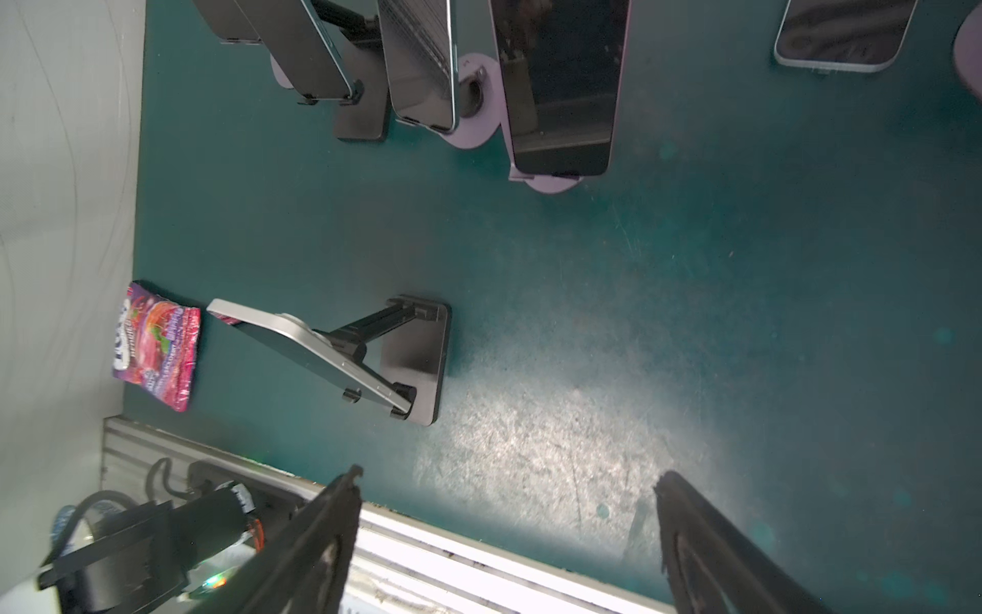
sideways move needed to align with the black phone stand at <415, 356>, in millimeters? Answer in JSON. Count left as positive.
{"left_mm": 91}
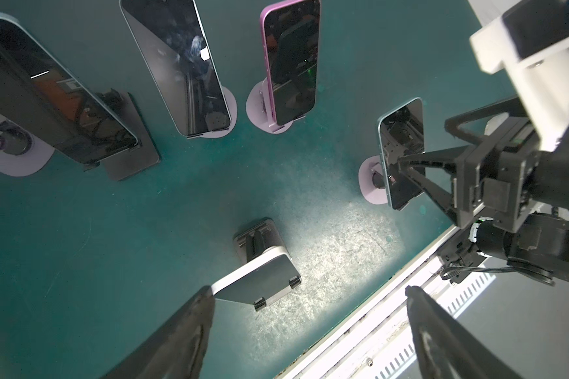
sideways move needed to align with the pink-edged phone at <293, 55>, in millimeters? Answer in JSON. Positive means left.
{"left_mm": 15}
